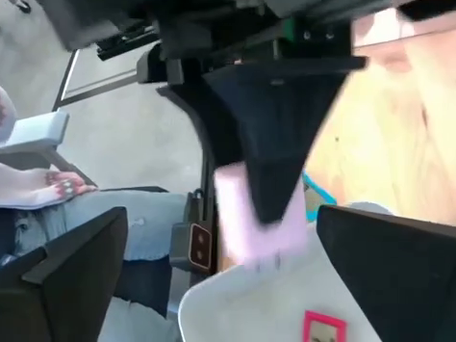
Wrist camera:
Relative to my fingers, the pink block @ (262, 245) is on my right.
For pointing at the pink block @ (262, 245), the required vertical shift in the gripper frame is down.
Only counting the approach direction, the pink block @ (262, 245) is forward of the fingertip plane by 3.9 centimetres.
